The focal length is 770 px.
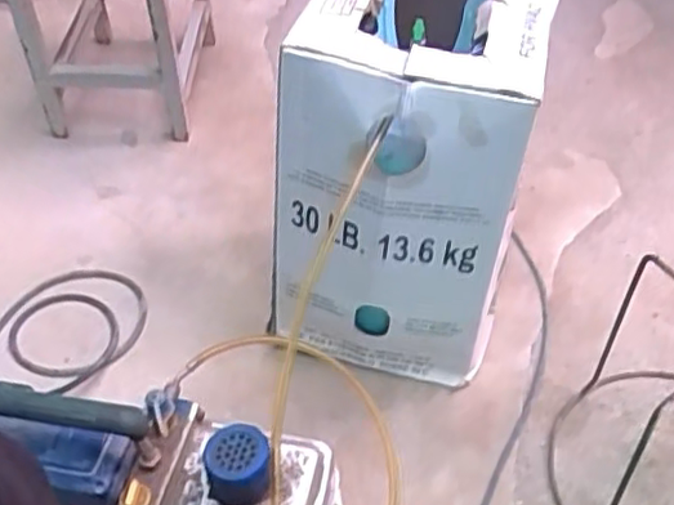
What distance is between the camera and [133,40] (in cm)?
131.9

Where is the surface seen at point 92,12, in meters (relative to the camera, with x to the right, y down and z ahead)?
(-0.416, -0.410, 1.358)

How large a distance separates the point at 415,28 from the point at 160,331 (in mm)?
501

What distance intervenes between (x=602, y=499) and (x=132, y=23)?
1022 mm

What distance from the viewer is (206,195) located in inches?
45.70

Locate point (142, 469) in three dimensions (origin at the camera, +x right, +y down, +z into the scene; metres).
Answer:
(-0.167, 0.188, 0.679)

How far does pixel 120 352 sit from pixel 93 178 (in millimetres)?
353

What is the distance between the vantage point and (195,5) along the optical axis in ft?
4.18

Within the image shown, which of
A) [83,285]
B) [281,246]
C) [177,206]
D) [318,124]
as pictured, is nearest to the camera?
[318,124]

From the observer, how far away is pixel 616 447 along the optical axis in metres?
0.83

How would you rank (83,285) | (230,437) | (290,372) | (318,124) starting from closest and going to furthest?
(230,437) → (318,124) → (290,372) → (83,285)

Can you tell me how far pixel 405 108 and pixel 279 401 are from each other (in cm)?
42.3

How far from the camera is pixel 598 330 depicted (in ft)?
3.34

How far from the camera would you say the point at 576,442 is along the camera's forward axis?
0.86 metres

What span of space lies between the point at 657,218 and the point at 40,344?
0.84m

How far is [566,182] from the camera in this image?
122.0 cm

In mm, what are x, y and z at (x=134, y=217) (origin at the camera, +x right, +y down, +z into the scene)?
(-292, -51, 1146)

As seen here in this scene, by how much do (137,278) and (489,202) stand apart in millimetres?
527

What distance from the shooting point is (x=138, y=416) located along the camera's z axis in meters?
0.66

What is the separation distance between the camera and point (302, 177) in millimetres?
753

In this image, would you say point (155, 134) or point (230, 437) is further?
point (155, 134)

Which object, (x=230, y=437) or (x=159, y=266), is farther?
(x=159, y=266)
